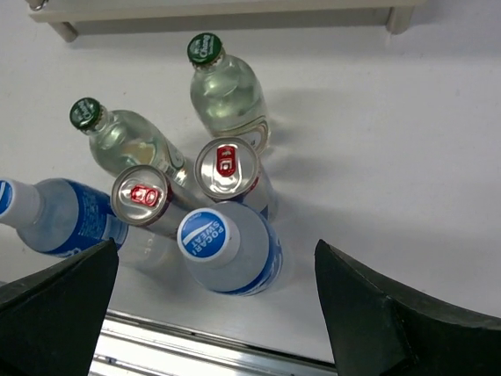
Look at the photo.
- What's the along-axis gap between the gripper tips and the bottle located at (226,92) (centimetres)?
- 17.7 centimetres.
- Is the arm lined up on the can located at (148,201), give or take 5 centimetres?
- No.
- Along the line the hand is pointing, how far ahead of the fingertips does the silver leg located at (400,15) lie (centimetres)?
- 32.0 centimetres.
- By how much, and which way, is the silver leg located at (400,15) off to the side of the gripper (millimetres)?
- Right: 191 millimetres.
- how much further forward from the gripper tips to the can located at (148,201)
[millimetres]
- 101 millimetres.
